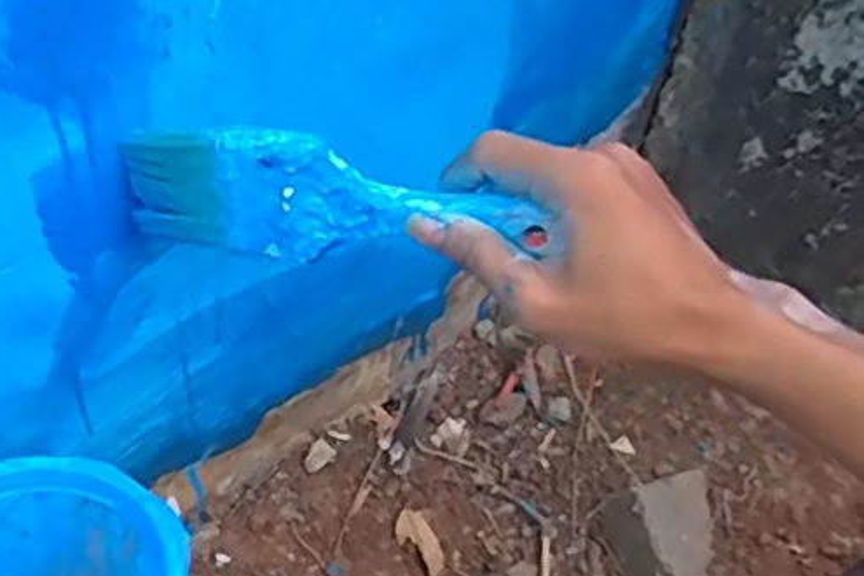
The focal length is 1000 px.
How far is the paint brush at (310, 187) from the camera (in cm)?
43.6
